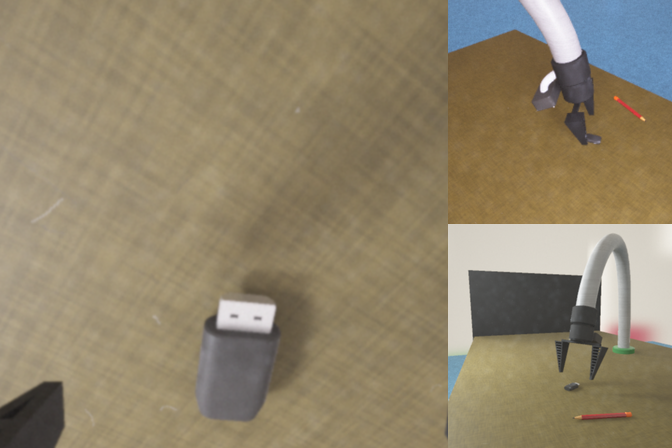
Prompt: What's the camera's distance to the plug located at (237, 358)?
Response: 11.2 cm

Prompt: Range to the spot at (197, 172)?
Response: 10.1 cm

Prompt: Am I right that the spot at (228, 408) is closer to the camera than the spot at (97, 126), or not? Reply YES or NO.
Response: NO

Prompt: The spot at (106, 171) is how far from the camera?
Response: 10.1 cm

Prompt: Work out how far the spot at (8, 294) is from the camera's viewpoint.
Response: 11.5 cm

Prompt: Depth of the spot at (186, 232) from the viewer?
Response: 10.8 cm

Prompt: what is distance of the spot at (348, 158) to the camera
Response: 10.1 cm

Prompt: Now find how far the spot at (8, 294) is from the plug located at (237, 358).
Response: 6.4 cm

